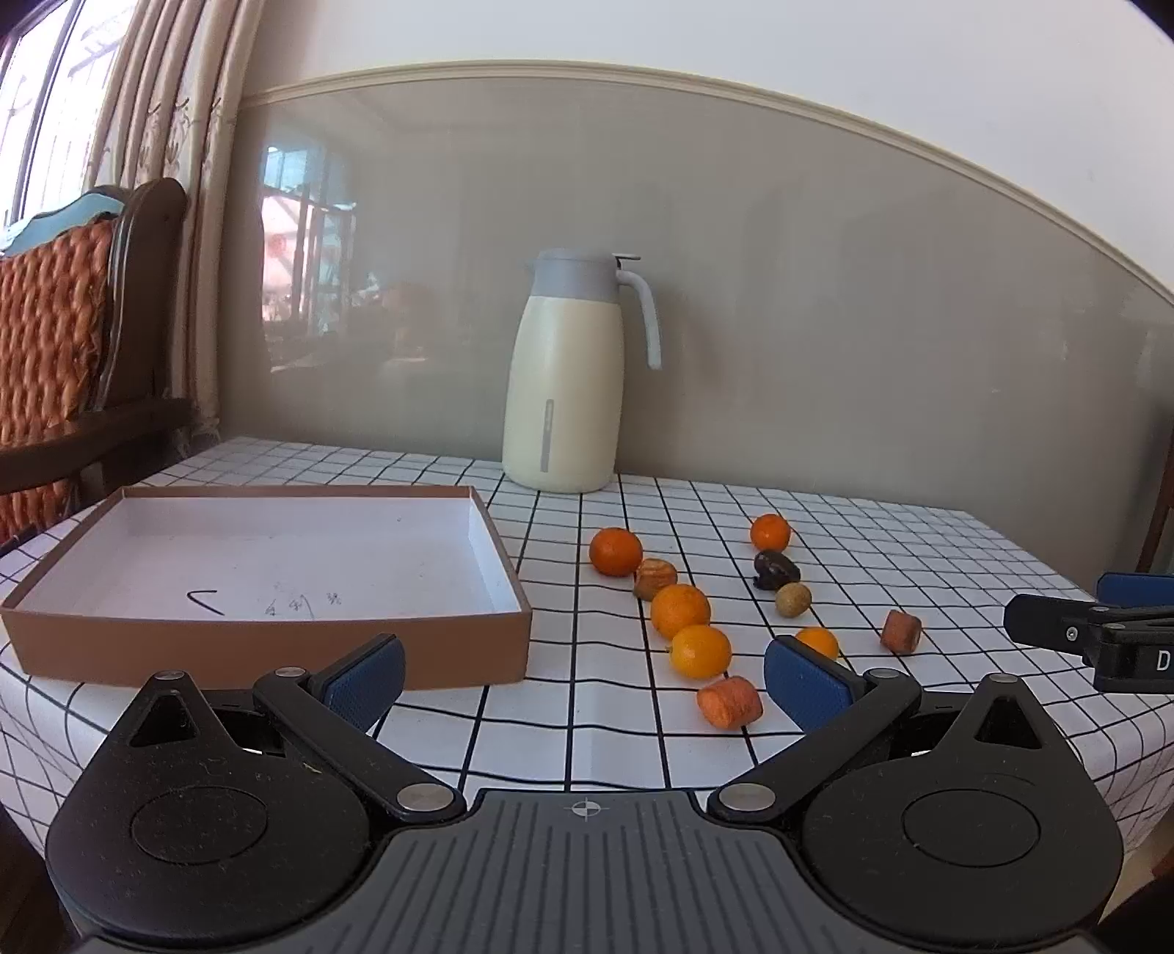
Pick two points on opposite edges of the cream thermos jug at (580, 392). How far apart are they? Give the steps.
Actual size ≈ 27.0 cm
Endpoints: (564, 493), (604, 253)
Apparent size = √((604 - 564)² + (493 - 253)²) = 243 px
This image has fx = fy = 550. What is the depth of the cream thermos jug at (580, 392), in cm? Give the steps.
Depth = focal length · actual size / apparent size = 550 · 27.0 / 243 = 61.1 cm
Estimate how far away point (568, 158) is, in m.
0.622
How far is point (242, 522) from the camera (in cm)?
40.2
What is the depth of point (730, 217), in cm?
64.3
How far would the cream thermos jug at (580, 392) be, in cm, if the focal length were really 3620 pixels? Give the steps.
Depth = focal length · actual size / apparent size = 3620 · 27.0 / 243 = 402.2 cm
